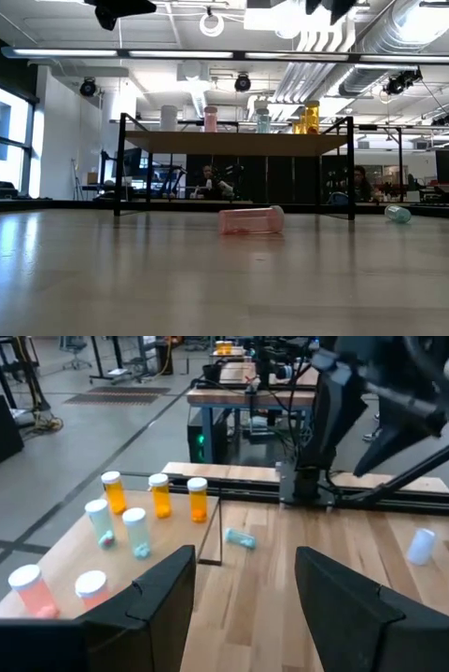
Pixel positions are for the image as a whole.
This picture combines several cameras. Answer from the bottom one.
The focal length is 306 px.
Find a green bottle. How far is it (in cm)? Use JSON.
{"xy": [240, 537], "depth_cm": 61.4}
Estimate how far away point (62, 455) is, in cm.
307.8
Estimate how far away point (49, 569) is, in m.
0.366
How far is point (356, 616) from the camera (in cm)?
6.9
